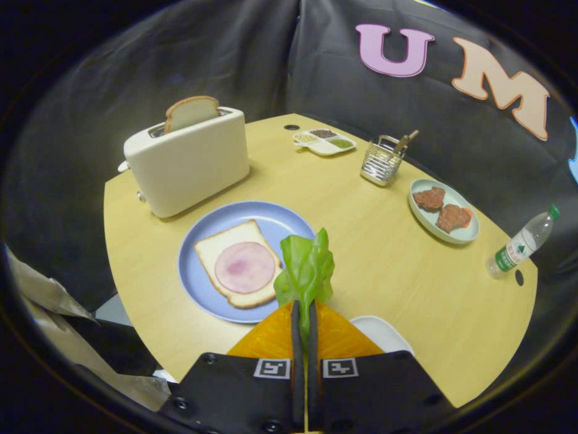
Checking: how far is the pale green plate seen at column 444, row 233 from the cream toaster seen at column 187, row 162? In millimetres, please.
488mm.
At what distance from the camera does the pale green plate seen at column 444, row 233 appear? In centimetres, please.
31.2cm.
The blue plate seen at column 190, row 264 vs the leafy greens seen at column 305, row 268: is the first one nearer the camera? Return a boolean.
False
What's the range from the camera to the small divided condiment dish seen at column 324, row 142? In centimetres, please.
54.9cm.
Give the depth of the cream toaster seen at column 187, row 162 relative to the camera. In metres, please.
0.294m.
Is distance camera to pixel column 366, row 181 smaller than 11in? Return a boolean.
False
